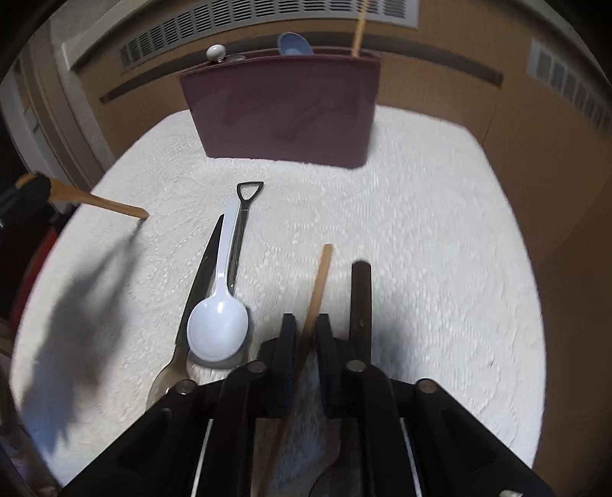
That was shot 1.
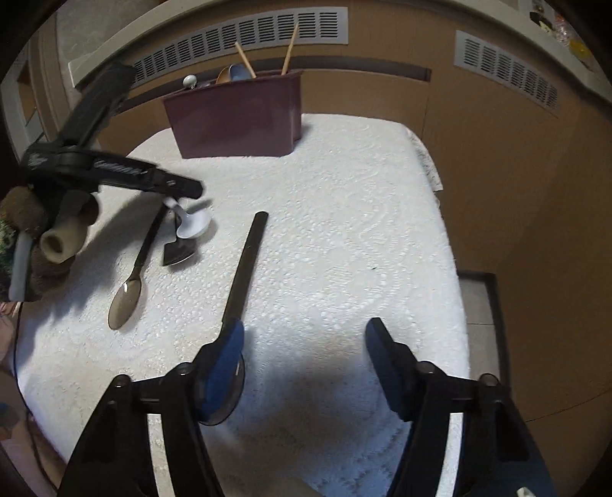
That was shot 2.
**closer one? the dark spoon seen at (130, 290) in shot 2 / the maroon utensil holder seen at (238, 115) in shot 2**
The dark spoon.

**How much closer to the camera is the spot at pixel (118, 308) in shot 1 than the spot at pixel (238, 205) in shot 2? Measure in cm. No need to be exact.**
8 cm.

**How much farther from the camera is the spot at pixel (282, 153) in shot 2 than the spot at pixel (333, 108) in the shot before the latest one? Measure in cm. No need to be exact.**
12 cm.

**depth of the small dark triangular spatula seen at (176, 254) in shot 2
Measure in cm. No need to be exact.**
Around 17 cm.

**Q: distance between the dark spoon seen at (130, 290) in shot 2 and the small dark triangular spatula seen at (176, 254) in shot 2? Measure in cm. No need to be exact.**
Around 5 cm.

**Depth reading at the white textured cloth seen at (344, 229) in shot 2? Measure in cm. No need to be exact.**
Around 19 cm.

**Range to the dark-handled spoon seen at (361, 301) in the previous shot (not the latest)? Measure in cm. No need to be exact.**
Around 13 cm.

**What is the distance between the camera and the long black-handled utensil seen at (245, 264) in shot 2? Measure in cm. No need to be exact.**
Around 17 cm.

